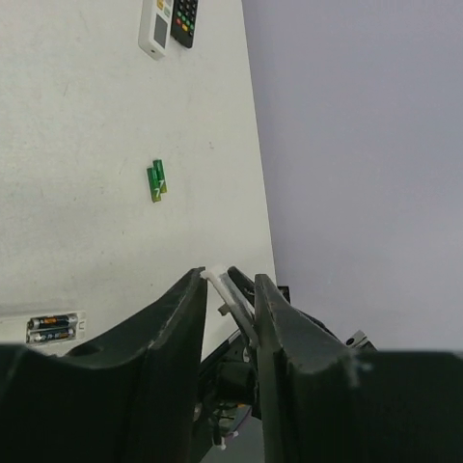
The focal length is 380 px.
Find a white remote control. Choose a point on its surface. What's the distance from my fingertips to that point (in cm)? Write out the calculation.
Where the fingertips would meet: at (229, 279), depth ≈ 14.9 cm
White remote control: at (150, 45), depth ≈ 46.7 cm
Ahead = object depth - fingertip depth = 46.7 - 14.9 = 31.8 cm
Right of the fingertips ≈ -10.8 cm
Down from the fingertips ≈ -25.3 cm
Distance = sqrt(ahead^2 + right^2 + down^2) = sqrt(31.8^2 + (-10.8)^2 + (-25.3)^2) = 42.0 cm
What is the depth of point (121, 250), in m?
0.44
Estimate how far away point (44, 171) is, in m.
0.35
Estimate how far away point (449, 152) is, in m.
0.65
